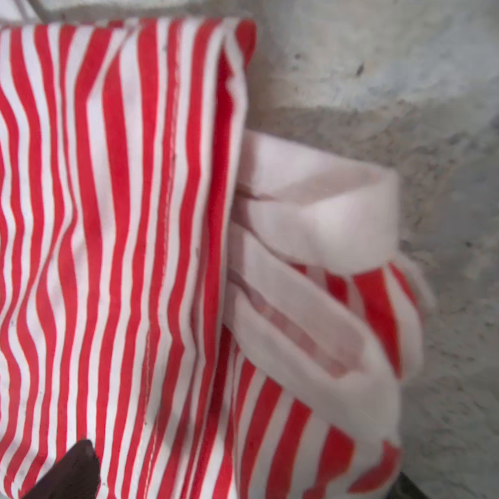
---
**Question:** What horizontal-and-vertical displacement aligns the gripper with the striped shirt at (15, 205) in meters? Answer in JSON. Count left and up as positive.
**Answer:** {"left_m": 0.073, "up_m": 0.051}

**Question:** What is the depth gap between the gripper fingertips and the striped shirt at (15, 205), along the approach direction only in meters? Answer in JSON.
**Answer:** {"estimate_m": 0.059}

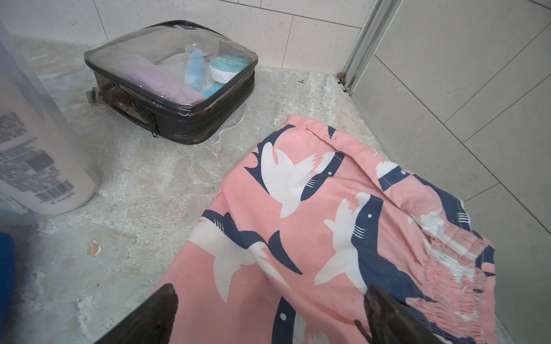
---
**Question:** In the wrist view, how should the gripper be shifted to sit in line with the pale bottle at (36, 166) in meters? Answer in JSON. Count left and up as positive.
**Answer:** {"left_m": 0.143, "up_m": 0.043}

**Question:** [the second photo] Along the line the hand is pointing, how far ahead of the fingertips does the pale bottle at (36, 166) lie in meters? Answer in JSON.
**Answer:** {"estimate_m": 0.054}

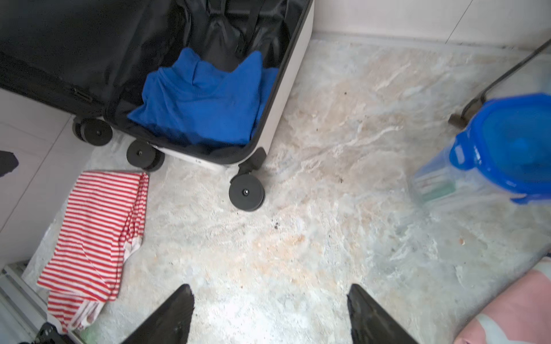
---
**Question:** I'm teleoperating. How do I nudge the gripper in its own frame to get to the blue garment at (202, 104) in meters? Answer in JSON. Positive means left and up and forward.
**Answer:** {"left_m": 0.116, "up_m": 0.050, "forward_m": 0.335}

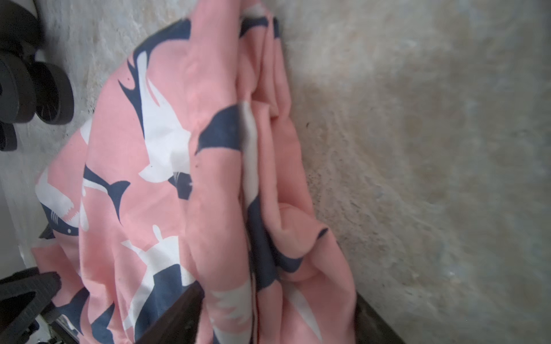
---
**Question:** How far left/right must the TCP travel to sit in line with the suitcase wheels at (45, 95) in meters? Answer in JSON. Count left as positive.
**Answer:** {"left_m": 0.209}

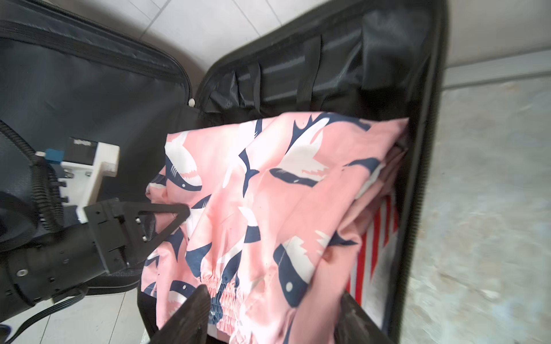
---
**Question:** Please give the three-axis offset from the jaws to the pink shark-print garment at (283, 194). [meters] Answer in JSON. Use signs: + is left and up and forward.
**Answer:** {"left_m": -0.015, "up_m": 0.017, "forward_m": 0.063}

